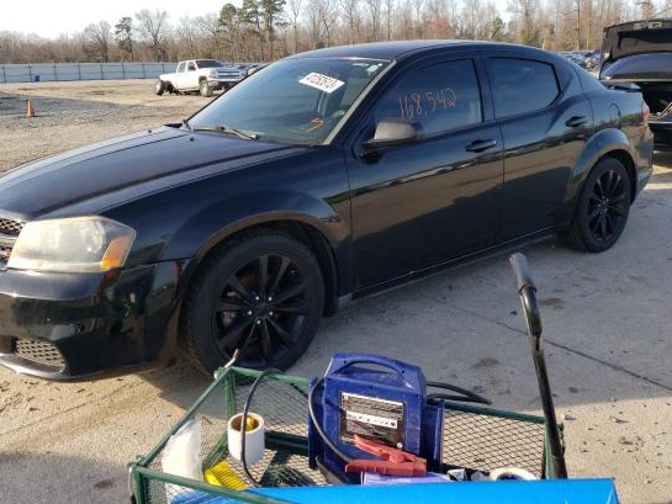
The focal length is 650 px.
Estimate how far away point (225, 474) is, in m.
2.020
